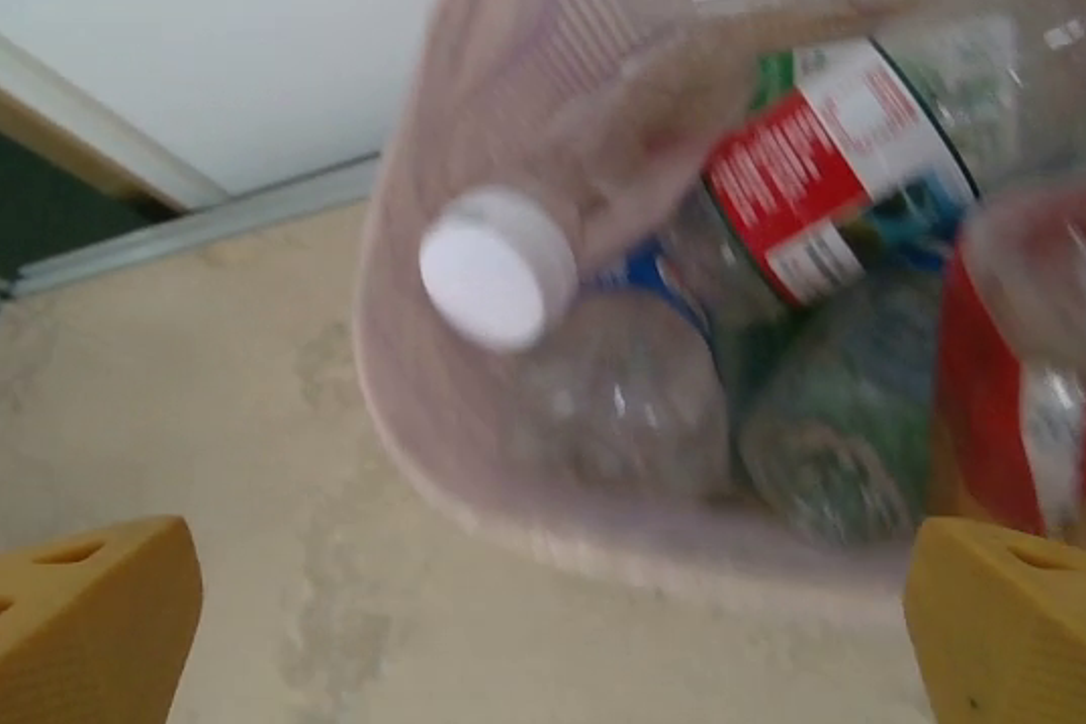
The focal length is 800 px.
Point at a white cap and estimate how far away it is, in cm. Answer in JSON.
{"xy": [496, 267], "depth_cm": 20.2}
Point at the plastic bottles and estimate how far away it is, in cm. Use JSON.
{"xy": [834, 170], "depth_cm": 23.4}
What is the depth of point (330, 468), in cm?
57.8
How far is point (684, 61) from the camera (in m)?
0.34
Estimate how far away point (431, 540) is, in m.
0.52
